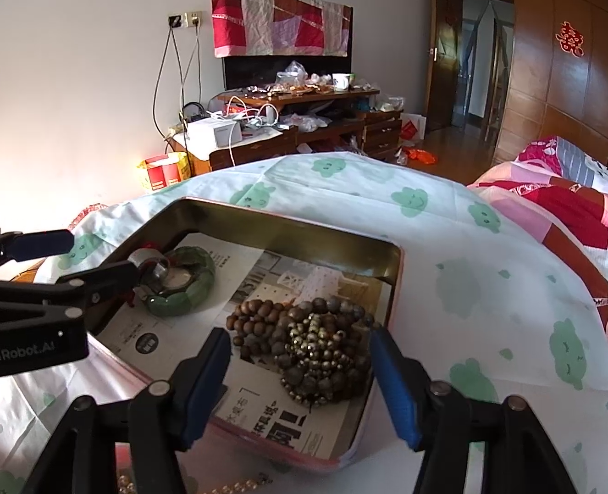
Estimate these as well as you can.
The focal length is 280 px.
Estimate the distance that separates the surface at (485, 158) and the surface at (327, 164). 9.7 feet
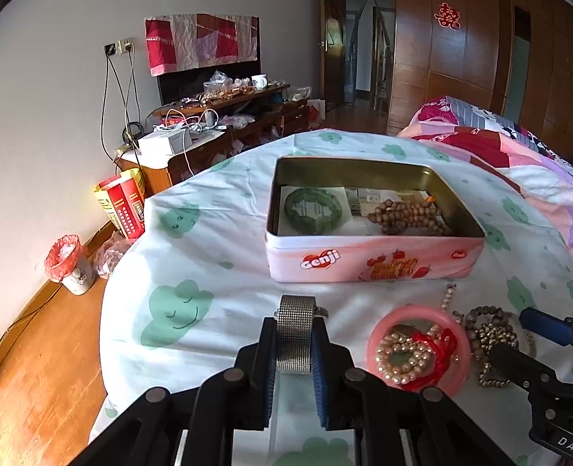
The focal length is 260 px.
Estimate the distance that separates the surface at (435, 395) and the surface at (136, 298). 0.7 feet
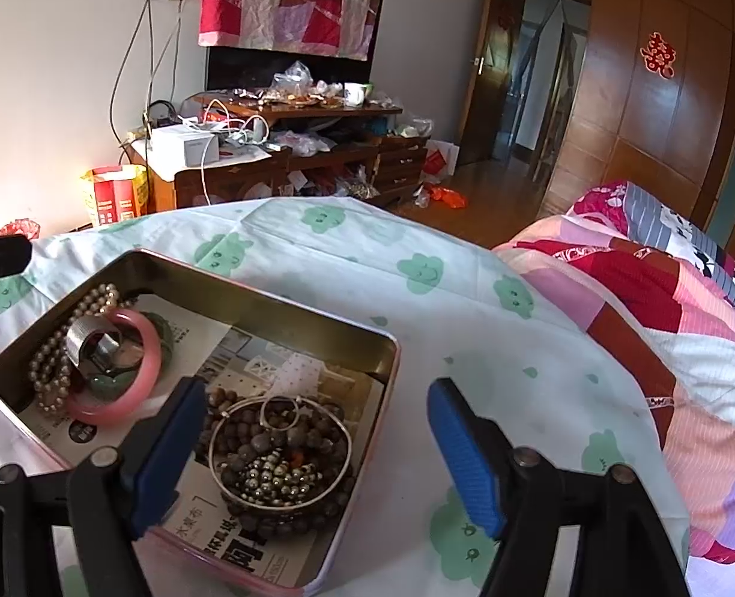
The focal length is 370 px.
Estimate the distance that separates the surface at (586, 50) and the surface at (87, 15). 9.9 feet
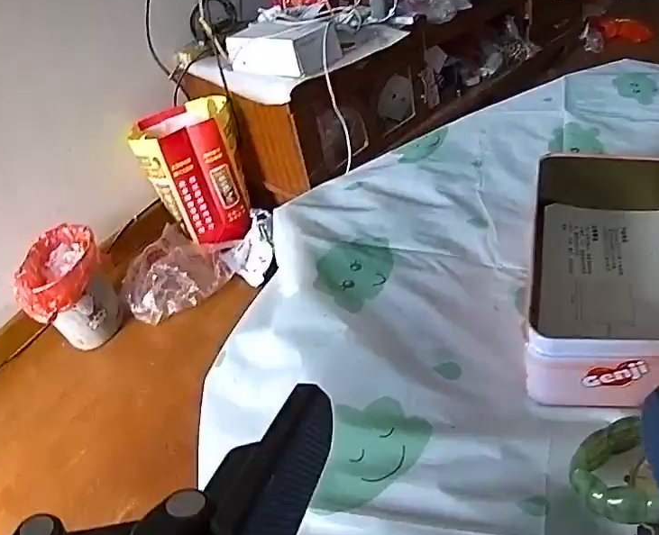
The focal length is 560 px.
Estimate the distance that separates the surface at (260, 327) and the surface at (187, 245). 3.5 feet
